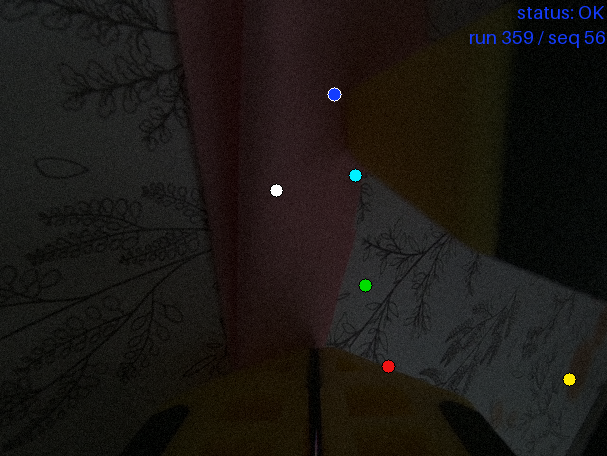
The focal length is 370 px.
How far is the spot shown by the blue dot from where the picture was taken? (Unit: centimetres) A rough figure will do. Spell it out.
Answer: nine centimetres
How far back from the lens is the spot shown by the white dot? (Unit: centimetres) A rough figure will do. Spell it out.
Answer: eight centimetres
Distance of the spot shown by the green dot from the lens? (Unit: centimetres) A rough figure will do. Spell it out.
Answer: eleven centimetres
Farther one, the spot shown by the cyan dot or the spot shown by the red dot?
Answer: the spot shown by the red dot
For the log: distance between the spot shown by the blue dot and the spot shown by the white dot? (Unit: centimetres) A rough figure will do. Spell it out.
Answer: three centimetres
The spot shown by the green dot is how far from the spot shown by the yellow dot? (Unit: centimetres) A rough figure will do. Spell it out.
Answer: twenty centimetres
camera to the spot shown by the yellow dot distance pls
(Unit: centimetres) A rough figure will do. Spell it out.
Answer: twenty-two centimetres
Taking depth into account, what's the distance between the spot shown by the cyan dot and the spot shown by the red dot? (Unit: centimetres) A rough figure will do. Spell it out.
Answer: six centimetres
